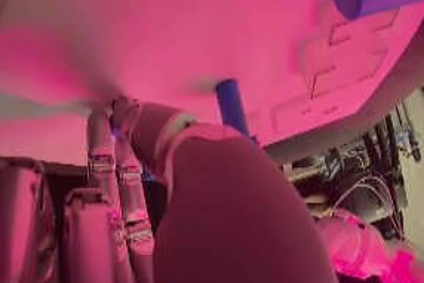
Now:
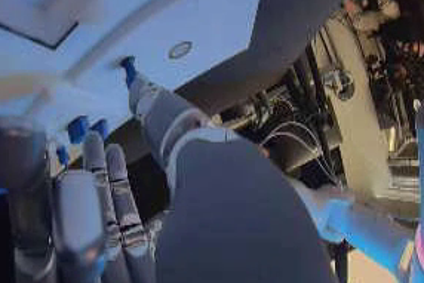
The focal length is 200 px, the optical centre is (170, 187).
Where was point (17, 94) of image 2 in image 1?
[249, 106]
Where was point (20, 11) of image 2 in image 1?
[321, 76]
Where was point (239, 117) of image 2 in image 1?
[308, 167]
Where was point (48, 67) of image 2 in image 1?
[275, 98]
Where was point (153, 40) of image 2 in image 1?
[324, 102]
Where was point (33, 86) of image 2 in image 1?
[259, 106]
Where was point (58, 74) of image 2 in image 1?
[274, 105]
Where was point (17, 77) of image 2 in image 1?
[260, 97]
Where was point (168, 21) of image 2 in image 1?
[337, 94]
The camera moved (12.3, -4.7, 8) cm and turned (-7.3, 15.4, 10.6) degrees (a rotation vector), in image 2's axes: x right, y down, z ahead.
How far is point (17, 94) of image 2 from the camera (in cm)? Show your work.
Same point in image 1: (249, 106)
Lens distortion: too large to triangulate
Estimated depth ≈ 11.3 cm
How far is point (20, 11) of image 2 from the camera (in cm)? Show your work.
Same point in image 1: (321, 76)
Lens distortion: too large to triangulate
Estimated depth ≈ 5.2 cm
